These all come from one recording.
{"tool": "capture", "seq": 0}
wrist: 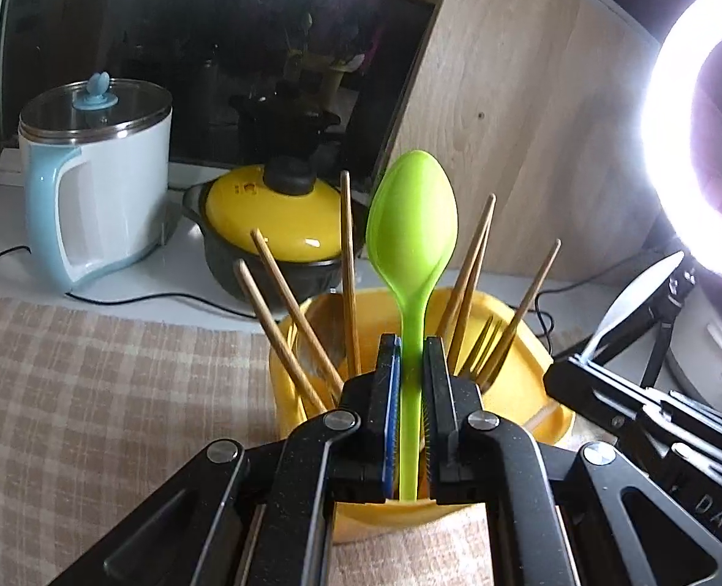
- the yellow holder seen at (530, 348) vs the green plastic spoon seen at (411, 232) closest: The green plastic spoon
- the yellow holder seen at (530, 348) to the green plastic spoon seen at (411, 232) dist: 122 mm
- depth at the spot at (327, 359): 174 mm
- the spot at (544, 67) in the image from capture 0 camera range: 352 mm
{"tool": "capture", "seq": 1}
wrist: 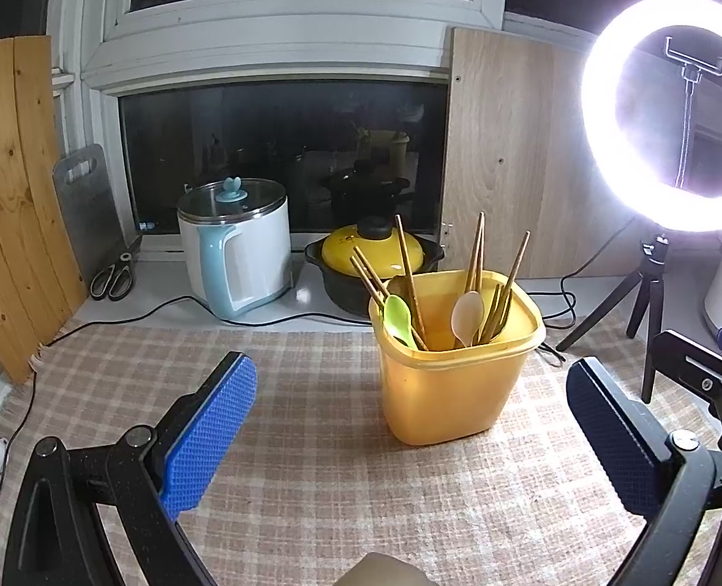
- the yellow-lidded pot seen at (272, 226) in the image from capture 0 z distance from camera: 305 mm
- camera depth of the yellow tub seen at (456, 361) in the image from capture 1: 272 mm
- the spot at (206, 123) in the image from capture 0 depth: 434 mm
